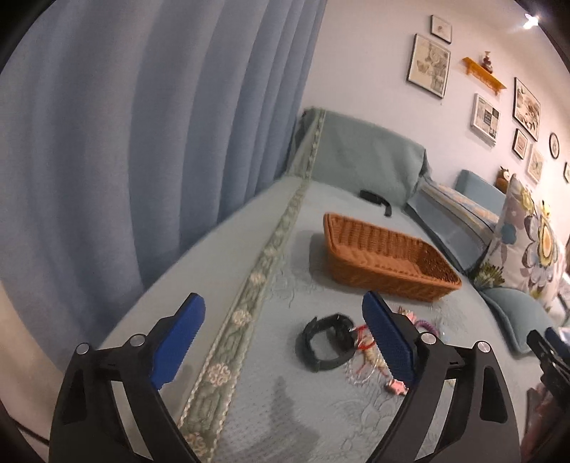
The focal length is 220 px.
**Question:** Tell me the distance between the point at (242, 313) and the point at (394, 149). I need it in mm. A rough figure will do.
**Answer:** 1285 millimetres

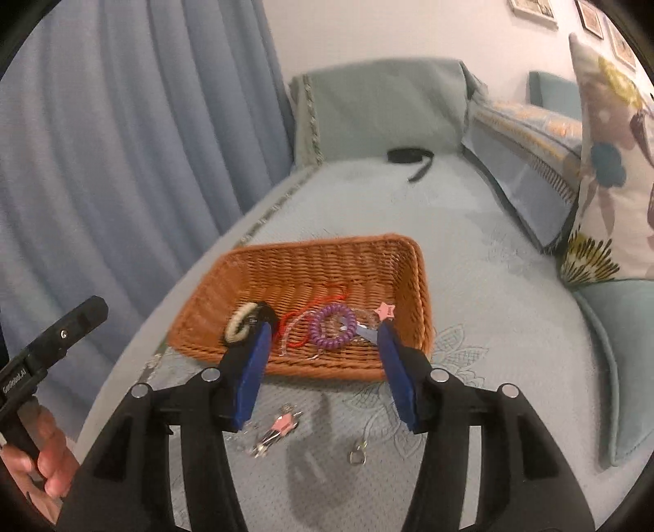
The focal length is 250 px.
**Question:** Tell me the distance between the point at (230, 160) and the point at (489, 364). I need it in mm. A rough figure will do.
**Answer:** 876 millimetres

